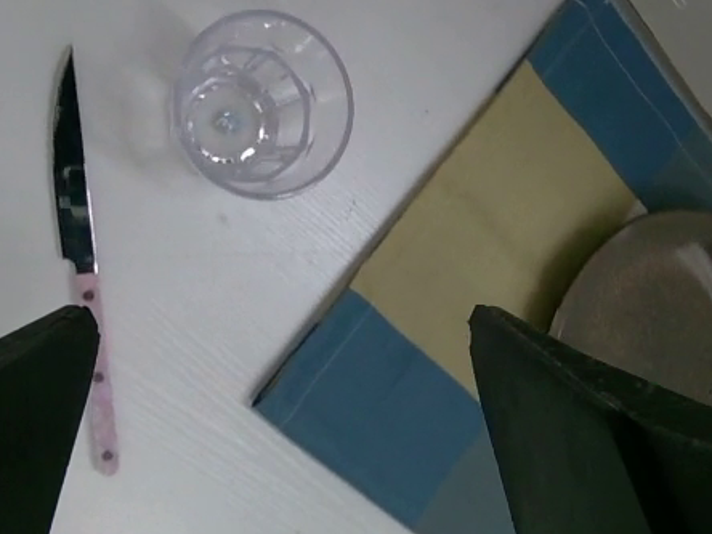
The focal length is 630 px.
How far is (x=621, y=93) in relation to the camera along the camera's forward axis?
461 mm

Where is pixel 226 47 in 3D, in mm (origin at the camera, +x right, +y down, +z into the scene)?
(-63, -107, 298)

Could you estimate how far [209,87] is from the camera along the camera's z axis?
13.50 inches

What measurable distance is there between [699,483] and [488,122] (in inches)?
14.68

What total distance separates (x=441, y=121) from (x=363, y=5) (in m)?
0.087

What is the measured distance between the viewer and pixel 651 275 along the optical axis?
48.4cm

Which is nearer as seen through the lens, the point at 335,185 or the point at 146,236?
the point at 146,236

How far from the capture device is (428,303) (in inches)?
16.36

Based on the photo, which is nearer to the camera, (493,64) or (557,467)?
(557,467)

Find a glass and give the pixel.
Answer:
[260, 105]

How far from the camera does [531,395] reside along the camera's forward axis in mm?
114

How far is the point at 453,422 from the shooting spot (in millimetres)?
434

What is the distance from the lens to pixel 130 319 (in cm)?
34.4

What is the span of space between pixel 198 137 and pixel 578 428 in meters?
0.294

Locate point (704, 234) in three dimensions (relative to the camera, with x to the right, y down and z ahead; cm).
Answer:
(26.2, -2.4, 49.0)

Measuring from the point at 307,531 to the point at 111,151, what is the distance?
264 mm

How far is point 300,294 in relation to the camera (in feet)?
1.255
